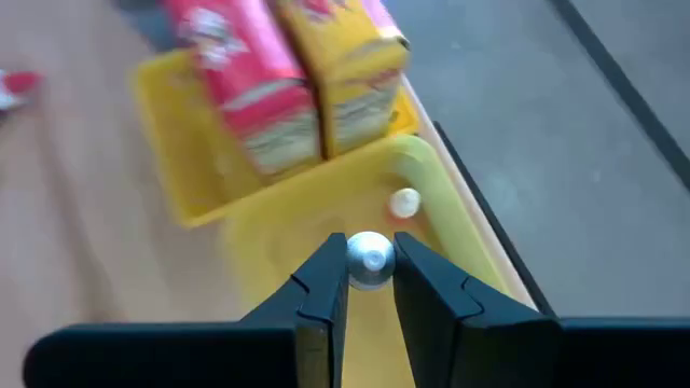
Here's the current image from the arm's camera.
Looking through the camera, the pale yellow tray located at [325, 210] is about 25 cm away.
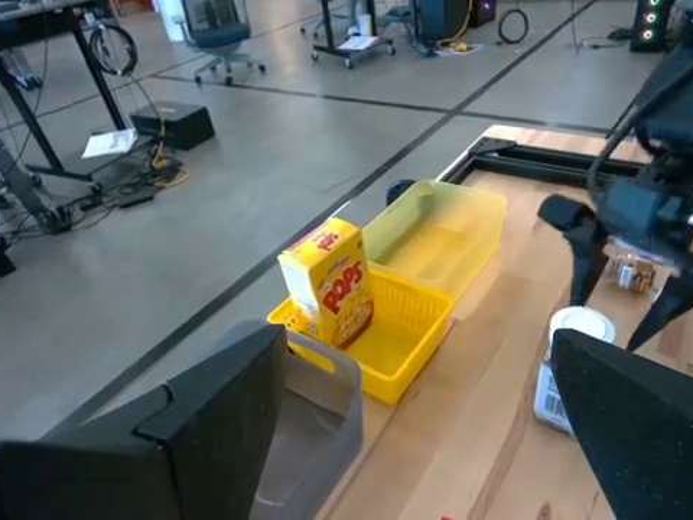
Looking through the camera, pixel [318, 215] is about 235 cm away.
